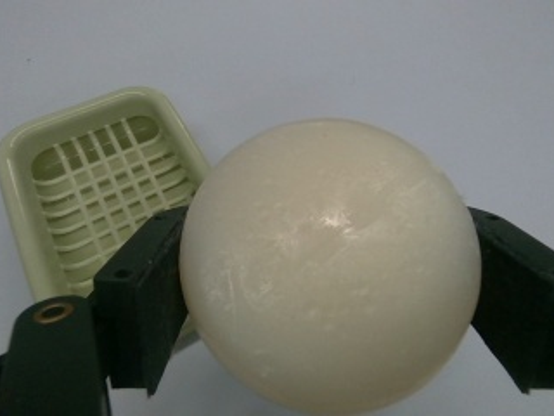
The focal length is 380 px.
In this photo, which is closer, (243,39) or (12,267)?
(12,267)

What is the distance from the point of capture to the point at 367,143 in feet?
0.257

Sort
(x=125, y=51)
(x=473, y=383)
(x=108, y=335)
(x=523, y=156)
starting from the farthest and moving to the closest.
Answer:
(x=125, y=51) > (x=523, y=156) > (x=473, y=383) > (x=108, y=335)

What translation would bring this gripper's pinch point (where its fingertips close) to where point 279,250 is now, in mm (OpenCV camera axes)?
(-10, 0, -43)

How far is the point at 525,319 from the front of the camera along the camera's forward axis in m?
0.071

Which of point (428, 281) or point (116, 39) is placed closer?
point (428, 281)

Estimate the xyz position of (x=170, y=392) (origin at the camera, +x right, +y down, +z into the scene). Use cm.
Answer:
(-4.5, 7.7, 15.7)

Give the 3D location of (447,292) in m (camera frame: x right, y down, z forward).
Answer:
(0.032, 0.016, 0.069)

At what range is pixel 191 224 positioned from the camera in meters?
0.080

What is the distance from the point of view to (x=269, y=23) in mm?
273

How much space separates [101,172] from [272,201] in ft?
0.476

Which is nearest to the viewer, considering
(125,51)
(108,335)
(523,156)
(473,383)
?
(108,335)

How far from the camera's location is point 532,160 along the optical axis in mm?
223

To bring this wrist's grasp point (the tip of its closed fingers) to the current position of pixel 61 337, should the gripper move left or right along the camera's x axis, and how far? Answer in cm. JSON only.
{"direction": "left", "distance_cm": 4.5}

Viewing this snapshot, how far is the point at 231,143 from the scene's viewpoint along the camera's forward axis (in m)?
0.220

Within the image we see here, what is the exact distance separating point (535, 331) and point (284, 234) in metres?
0.050

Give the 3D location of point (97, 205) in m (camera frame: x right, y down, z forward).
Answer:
(-0.085, -0.001, 0.180)

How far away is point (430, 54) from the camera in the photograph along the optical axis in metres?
0.265

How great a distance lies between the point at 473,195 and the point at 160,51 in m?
0.219

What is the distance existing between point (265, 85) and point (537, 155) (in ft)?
0.569

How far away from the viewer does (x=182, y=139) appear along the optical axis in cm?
18.1

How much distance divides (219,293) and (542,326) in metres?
0.060

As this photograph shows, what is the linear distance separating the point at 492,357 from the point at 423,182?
13.7cm

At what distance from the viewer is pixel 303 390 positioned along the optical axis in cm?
6.6

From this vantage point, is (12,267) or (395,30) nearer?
(12,267)

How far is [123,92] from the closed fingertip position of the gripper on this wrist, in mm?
137

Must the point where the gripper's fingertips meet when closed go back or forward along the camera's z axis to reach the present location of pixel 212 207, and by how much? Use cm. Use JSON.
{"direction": "back", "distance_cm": 3.5}
